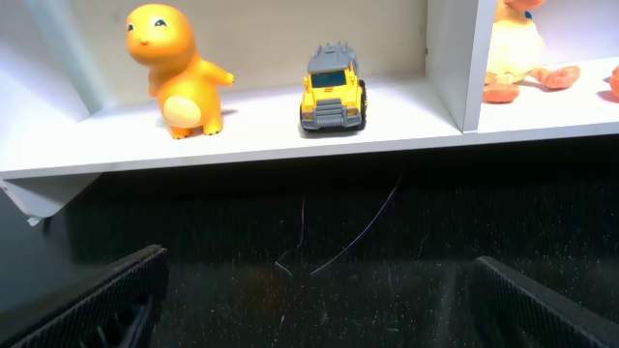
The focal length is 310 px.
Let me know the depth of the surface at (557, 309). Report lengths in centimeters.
6.4 cm.
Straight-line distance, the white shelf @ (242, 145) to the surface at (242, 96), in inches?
6.6 in.
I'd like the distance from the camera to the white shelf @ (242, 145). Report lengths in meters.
0.324 m.
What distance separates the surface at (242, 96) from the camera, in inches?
18.3 in.
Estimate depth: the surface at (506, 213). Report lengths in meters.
0.311 m.
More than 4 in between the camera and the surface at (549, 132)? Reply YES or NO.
YES.
